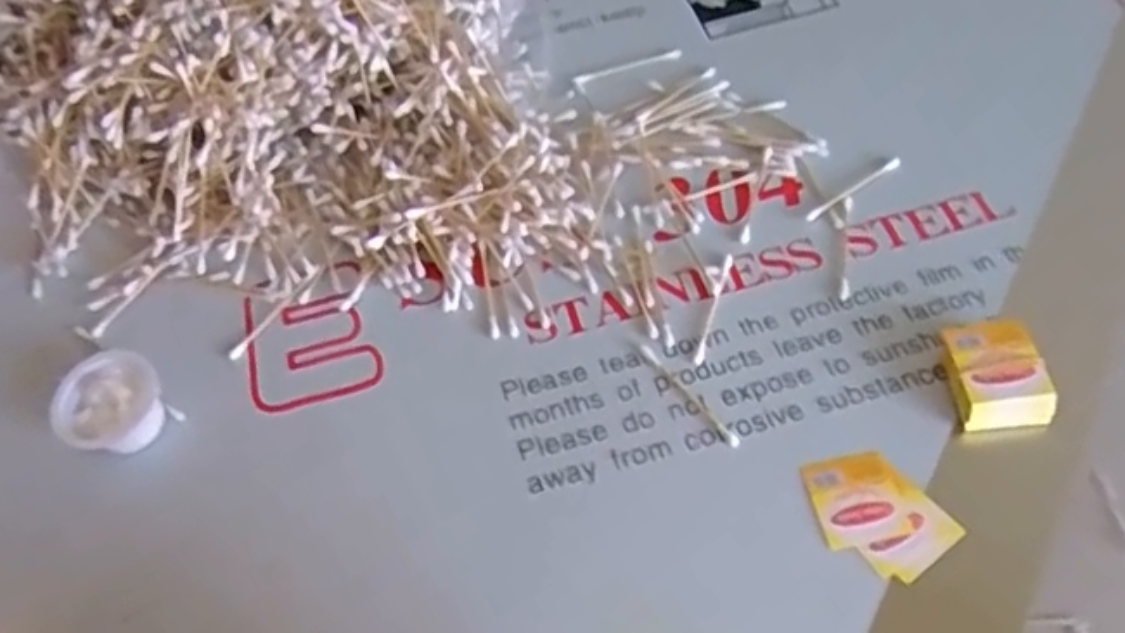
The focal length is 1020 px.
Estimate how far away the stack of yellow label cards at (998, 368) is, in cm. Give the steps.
Edges: (990, 318), (1012, 428)
True size ≈ 5.4 cm
Apparent size = √((1012 - 990)² + (428 - 318)²) = 112 px
Depth = focal length × true size / apparent size = 1020 × 5.4 / 112 = 49.2 cm
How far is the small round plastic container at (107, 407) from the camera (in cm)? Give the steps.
Edges: (48, 410), (165, 410)
True size ≈ 6.0 cm
Apparent size = 165 - 48 = 117 px
Depth = focal length × true size / apparent size = 1020 × 6.0 / 117 = 52.3 cm
